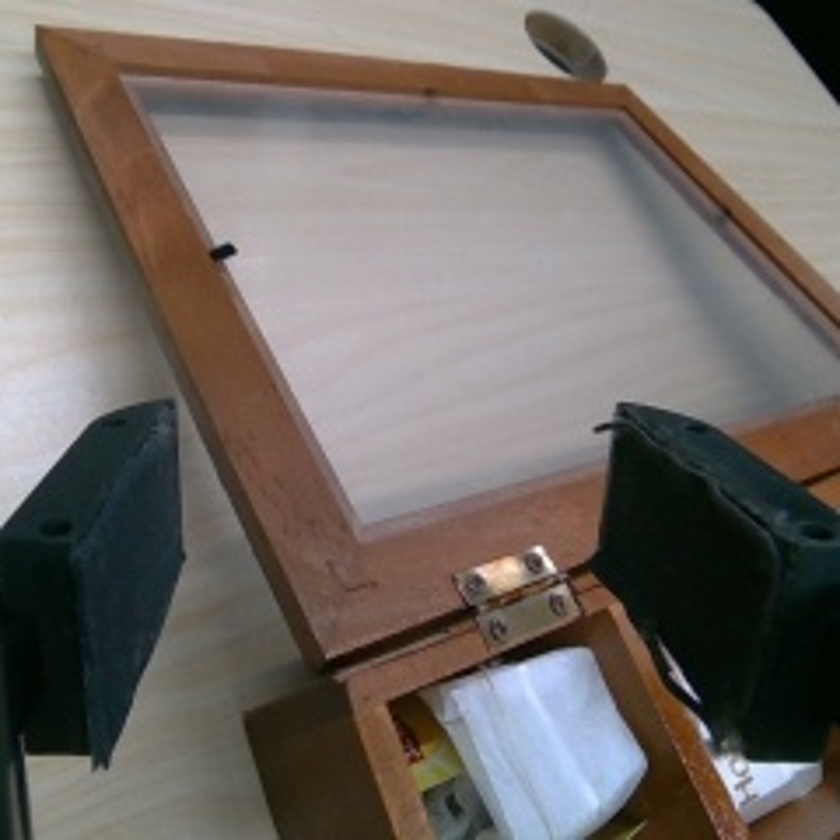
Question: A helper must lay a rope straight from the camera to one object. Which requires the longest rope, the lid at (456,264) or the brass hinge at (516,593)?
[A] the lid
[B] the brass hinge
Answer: A

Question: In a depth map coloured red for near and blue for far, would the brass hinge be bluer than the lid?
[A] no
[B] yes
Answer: A

